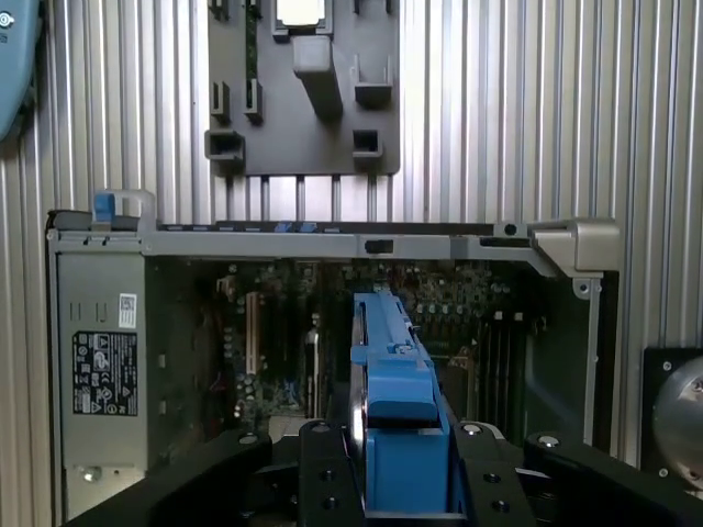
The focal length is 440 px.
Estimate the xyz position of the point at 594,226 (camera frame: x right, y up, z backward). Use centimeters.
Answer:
(17.3, 3.0, -30.6)

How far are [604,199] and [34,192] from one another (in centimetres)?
62.7

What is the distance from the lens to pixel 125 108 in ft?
1.558

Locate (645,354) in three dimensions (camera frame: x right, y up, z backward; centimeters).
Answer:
(32.7, -9.4, -47.8)

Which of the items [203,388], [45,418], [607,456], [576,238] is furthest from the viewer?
[45,418]

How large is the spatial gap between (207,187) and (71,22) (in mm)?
237

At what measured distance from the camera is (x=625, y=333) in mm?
479

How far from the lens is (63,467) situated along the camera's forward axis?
333 mm

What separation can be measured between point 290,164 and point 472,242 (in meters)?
0.234

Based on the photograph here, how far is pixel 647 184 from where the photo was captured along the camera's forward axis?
461mm

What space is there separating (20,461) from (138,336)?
1.154ft

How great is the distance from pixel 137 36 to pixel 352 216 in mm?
308

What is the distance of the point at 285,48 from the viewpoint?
46.1 cm

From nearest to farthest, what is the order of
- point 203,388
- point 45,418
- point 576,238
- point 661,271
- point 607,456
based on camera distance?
1. point 607,456
2. point 576,238
3. point 203,388
4. point 661,271
5. point 45,418

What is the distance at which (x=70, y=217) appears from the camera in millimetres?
329

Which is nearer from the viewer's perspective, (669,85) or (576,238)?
(576,238)

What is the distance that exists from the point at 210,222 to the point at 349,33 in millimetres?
252

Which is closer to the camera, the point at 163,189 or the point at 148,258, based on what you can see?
the point at 148,258

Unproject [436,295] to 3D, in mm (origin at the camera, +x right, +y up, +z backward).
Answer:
(90, -28, -460)

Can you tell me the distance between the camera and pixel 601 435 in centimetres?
32.4

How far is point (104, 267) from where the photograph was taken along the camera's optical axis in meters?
0.318

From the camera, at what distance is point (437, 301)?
1.509 ft
